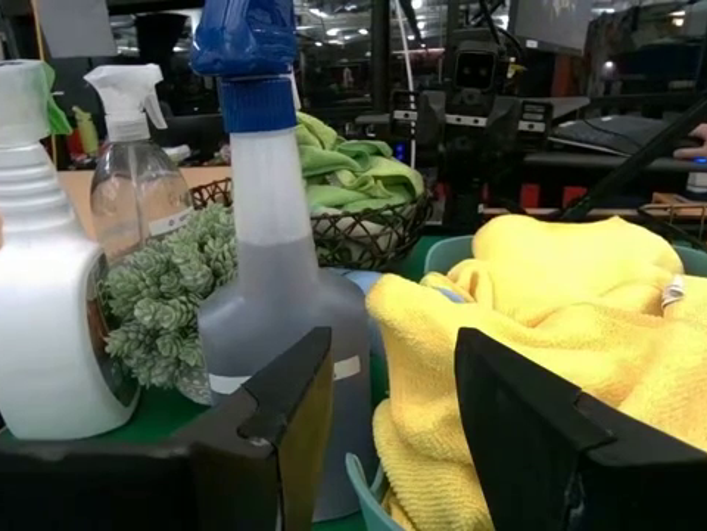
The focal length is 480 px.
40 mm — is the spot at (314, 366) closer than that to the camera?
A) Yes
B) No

B

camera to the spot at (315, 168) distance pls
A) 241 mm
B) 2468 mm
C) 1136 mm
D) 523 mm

D

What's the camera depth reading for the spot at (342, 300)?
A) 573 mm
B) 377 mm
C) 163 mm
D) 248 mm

D

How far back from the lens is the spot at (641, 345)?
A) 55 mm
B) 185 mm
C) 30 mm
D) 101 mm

B

